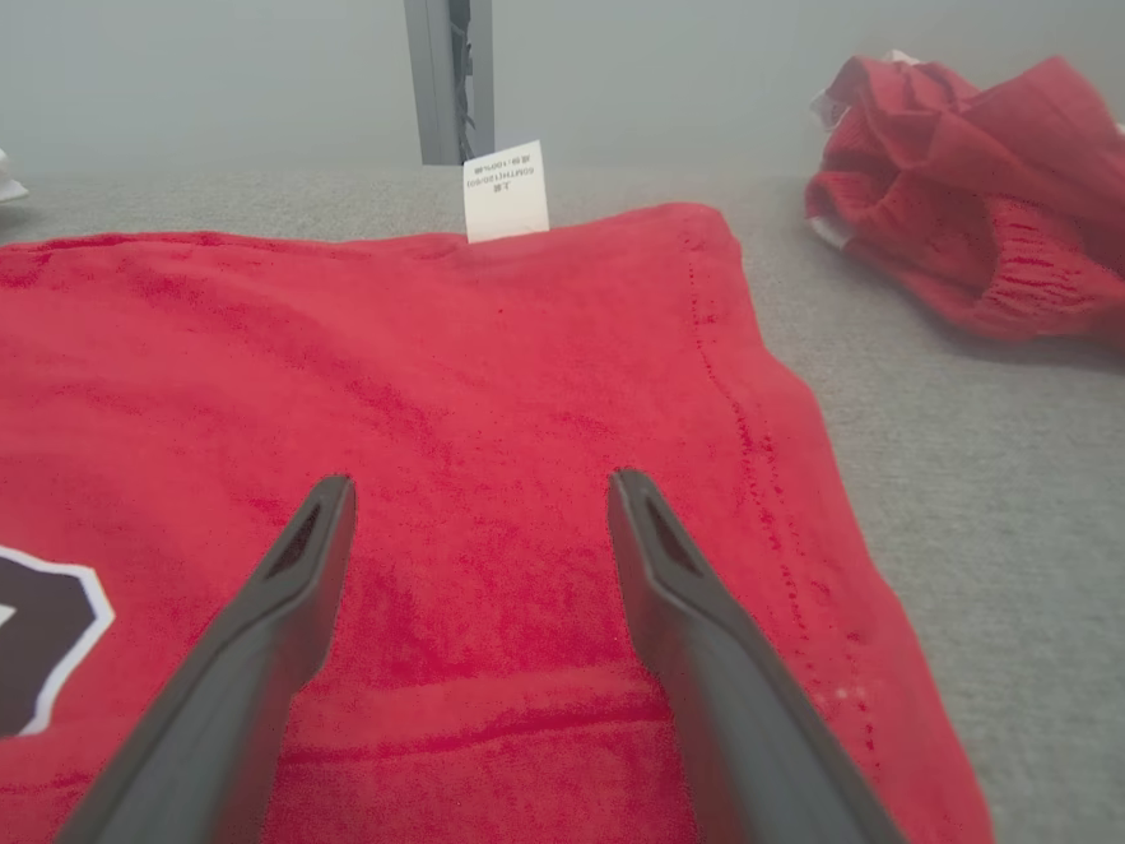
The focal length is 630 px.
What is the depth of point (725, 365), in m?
0.15
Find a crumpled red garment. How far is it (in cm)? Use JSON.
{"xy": [1045, 207], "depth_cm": 15.5}
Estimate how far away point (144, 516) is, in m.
0.13
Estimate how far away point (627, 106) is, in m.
0.53
